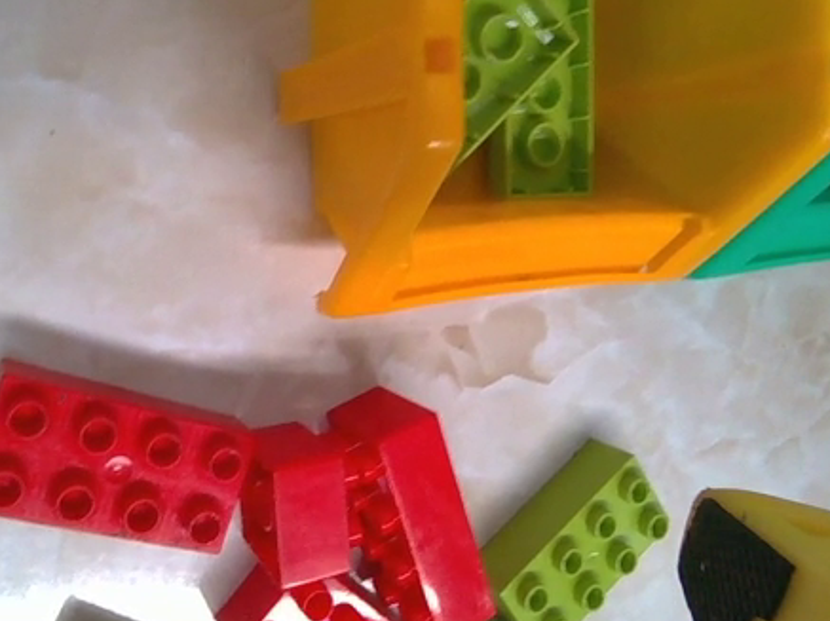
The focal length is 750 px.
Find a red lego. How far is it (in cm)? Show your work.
Position in the image: (76, 452)
Endpoints: (92, 530), (127, 390)
Size in the image = sqrt((127 - 92)**2 + (530 - 390)**2) = 144 px
Physical size ~ 3.3 cm
Distance from the camera = focal length * physical size / size in the image = 750 * 3.3 / 144 = 17.2 cm
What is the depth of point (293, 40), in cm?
20.8
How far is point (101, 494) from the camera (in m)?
0.17
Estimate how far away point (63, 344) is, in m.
0.19
